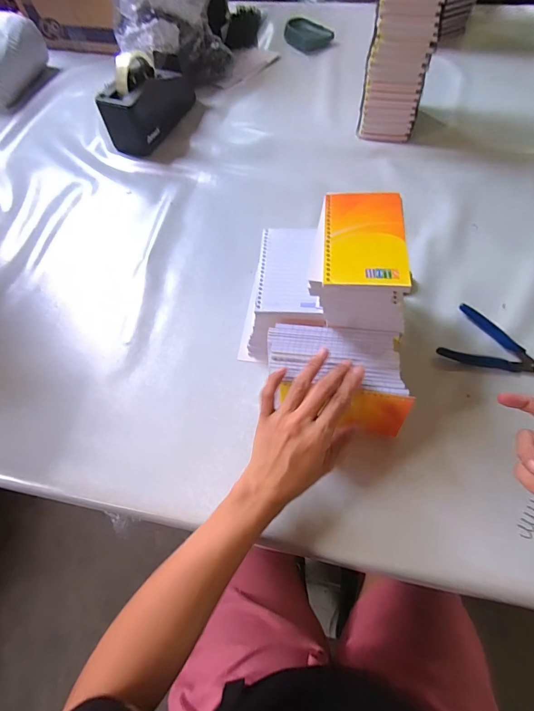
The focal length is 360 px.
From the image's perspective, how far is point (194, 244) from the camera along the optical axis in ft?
1.853

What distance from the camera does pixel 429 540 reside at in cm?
36.7

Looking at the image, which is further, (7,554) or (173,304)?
(7,554)

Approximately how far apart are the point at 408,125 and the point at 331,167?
0.495 ft

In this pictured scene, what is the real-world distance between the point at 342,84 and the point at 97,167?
0.504m

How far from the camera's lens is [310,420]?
323mm

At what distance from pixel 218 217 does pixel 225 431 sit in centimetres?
36.1

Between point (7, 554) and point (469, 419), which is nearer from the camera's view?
point (469, 419)

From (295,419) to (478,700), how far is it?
41.0cm

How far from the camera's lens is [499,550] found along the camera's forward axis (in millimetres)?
349

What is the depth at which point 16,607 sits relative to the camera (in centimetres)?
100.8

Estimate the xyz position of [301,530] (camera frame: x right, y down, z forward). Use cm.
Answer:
(3.5, 17.6, 36.3)

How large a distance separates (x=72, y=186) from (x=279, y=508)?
0.632 metres

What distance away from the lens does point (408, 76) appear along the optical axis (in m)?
0.569

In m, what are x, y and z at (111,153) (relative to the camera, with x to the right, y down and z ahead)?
(-0.293, -0.382, 0.682)

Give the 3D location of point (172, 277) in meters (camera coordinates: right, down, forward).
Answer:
(-0.138, -0.115, 0.531)

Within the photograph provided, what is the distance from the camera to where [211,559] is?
302mm

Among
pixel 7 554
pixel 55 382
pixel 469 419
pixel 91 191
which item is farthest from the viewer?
pixel 7 554

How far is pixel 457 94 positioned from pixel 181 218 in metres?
0.607

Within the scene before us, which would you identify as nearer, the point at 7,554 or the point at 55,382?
the point at 55,382

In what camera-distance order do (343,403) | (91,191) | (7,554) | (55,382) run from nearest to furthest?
1. (343,403)
2. (55,382)
3. (91,191)
4. (7,554)

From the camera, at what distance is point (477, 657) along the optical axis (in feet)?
1.489

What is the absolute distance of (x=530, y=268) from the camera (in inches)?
19.70
